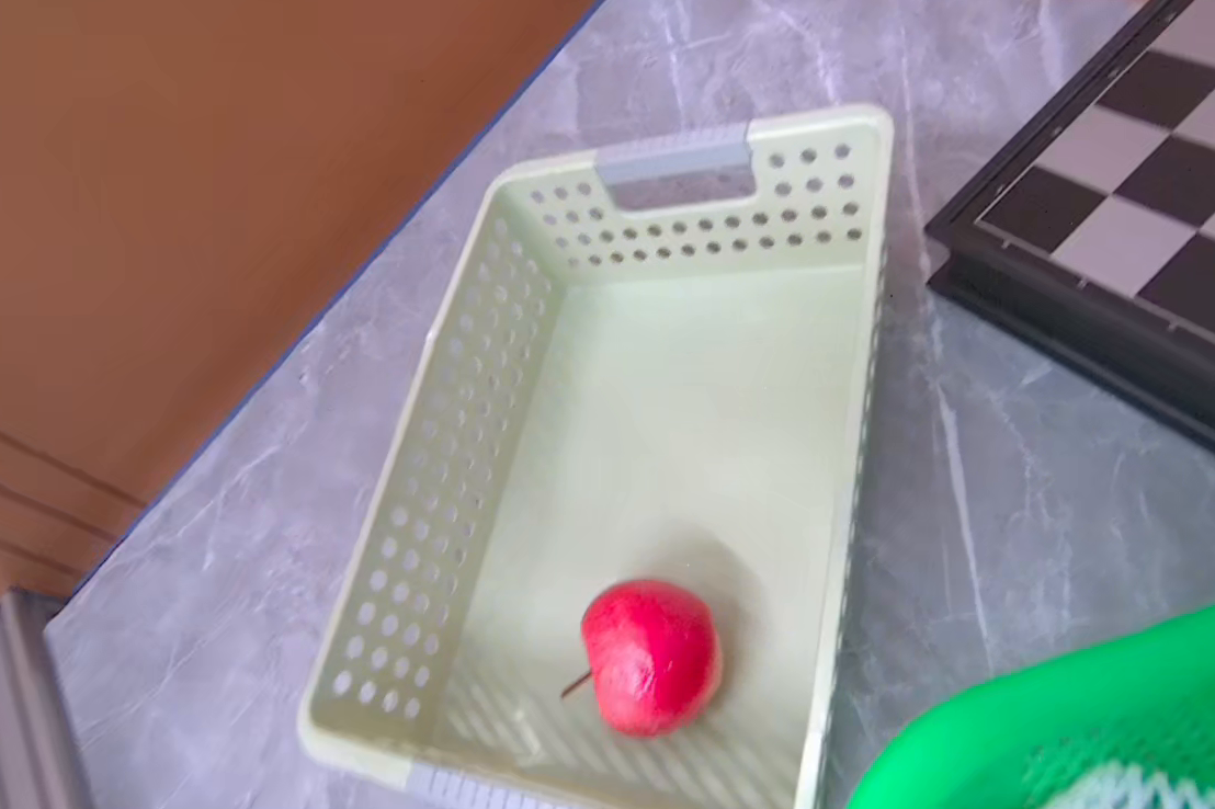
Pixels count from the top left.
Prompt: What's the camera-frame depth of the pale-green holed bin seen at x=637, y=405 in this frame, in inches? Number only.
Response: 15.8

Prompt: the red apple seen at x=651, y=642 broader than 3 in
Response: no

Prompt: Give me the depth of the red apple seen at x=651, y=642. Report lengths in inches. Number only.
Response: 11.1

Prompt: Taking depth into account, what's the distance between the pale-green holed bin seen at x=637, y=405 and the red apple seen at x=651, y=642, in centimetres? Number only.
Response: 15.5

